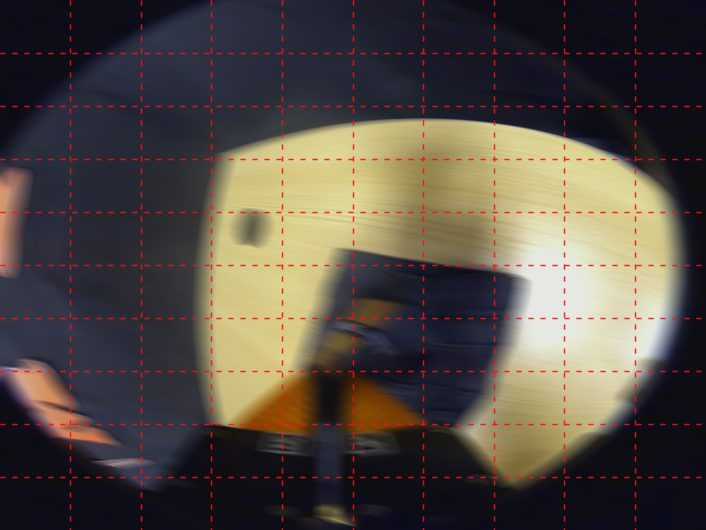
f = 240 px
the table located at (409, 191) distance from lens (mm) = 198
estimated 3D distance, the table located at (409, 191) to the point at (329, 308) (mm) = 144
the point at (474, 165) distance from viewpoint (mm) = 167
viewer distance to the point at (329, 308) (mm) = 225
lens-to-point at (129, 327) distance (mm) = 249
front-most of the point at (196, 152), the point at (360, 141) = point at (360, 141)
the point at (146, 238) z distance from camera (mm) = 258
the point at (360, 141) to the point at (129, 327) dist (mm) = 469
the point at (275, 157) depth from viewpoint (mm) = 286
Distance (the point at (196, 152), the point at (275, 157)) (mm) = 154
